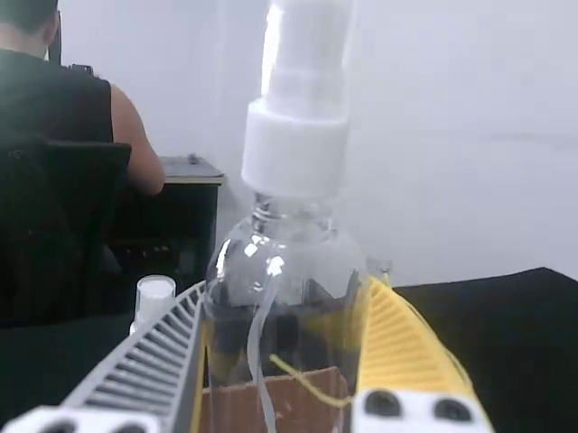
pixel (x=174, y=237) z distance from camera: 163.2 centimetres
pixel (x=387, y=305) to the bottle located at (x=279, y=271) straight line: 3.2 centimetres
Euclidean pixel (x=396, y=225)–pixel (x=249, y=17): 103.5 centimetres
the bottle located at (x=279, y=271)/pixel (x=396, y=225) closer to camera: The bottle located at (x=279, y=271)
